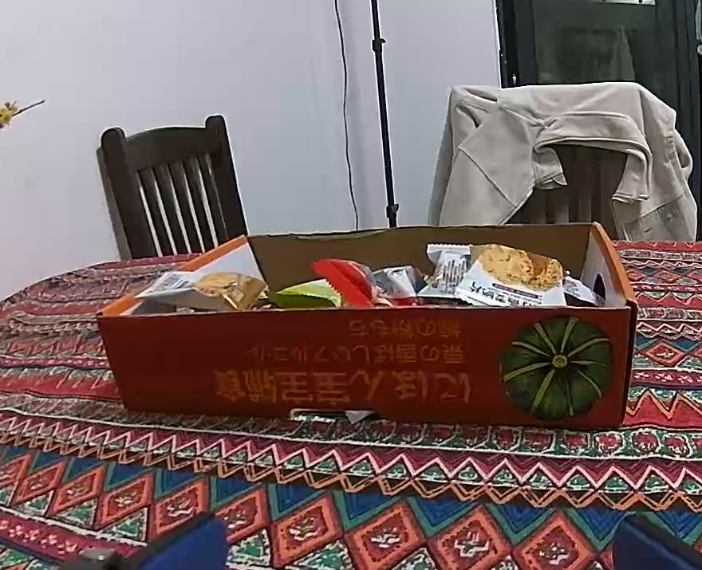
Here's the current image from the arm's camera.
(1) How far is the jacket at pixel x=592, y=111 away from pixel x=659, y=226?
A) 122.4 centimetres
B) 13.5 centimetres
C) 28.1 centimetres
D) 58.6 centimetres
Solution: C
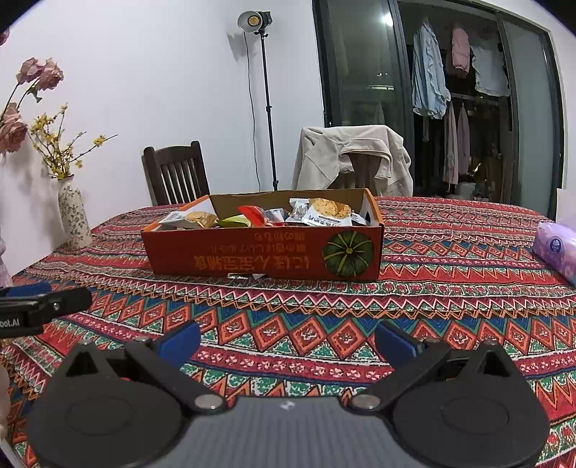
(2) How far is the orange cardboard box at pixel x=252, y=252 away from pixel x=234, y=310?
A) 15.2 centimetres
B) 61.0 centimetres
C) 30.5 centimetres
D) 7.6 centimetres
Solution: D
